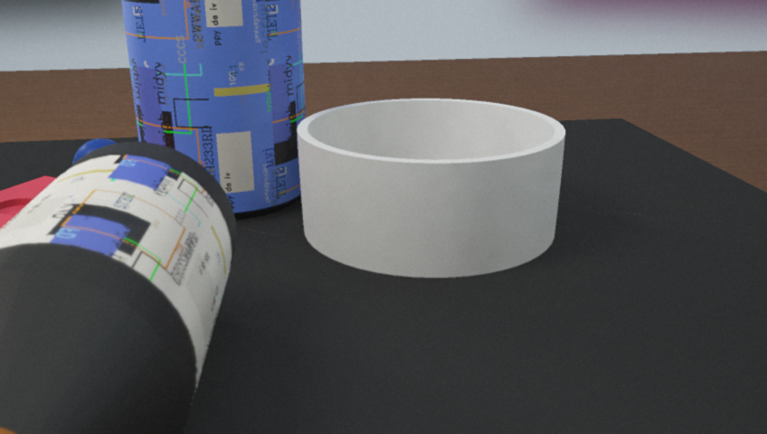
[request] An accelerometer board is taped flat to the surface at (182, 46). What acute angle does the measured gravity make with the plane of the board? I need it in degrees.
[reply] 0°
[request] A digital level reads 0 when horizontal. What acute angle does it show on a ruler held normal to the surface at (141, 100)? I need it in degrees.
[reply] 0°
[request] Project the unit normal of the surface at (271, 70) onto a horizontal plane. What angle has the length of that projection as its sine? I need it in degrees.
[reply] 90°
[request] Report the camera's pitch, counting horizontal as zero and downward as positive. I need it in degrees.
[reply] 21°
